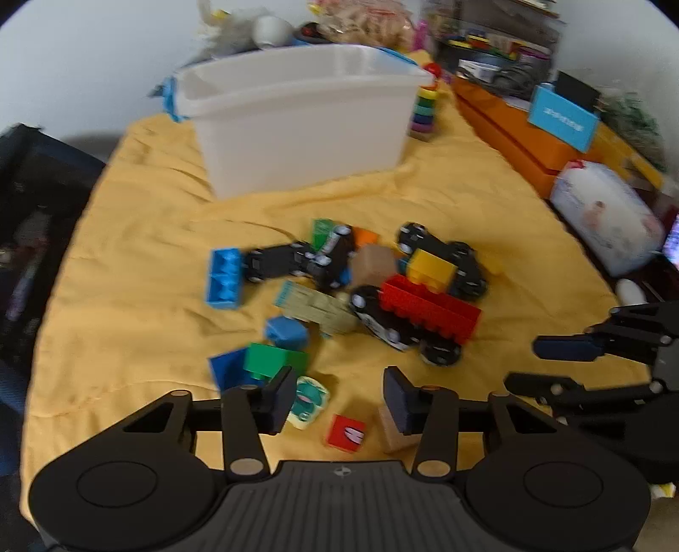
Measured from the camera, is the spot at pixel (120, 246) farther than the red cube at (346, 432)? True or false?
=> true
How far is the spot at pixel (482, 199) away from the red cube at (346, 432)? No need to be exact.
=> The direct distance between the spot at pixel (482, 199) and the red cube at (346, 432) works out to 309 mm.
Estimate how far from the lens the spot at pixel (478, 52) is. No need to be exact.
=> Looking through the camera, the spot at pixel (478, 52) is about 447 mm away.
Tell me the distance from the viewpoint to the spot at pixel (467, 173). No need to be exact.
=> The camera is separated from the spot at pixel (467, 173) by 371 mm.
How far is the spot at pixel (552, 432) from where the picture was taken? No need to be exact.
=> From where the picture was taken, the spot at pixel (552, 432) is about 67 mm away.
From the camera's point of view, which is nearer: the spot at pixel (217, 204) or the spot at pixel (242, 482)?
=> Between the spot at pixel (242, 482) and the spot at pixel (217, 204), the nearer to the camera turns out to be the spot at pixel (242, 482).
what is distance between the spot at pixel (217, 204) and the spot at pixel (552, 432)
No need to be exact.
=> The spot at pixel (552, 432) lies at a distance from the spot at pixel (217, 204) of about 327 mm.
